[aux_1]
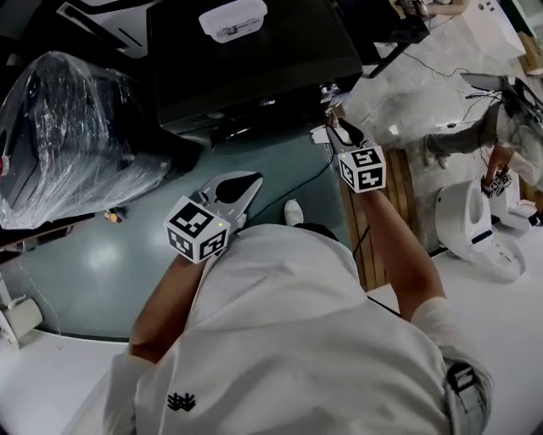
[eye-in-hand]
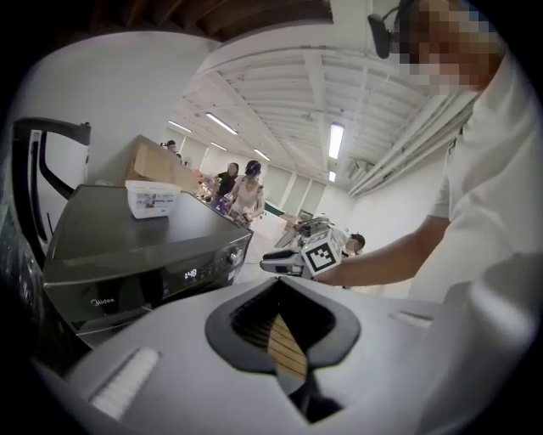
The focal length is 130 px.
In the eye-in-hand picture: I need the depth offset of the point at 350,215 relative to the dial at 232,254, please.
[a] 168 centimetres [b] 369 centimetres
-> [b]
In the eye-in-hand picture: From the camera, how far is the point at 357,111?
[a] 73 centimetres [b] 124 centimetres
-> [b]
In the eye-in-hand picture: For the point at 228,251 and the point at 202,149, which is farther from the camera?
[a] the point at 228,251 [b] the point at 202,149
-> [b]
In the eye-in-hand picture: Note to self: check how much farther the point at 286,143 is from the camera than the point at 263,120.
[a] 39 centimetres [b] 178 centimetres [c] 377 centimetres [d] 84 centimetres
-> [d]
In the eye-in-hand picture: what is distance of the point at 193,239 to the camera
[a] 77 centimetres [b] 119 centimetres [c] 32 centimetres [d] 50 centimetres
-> [c]
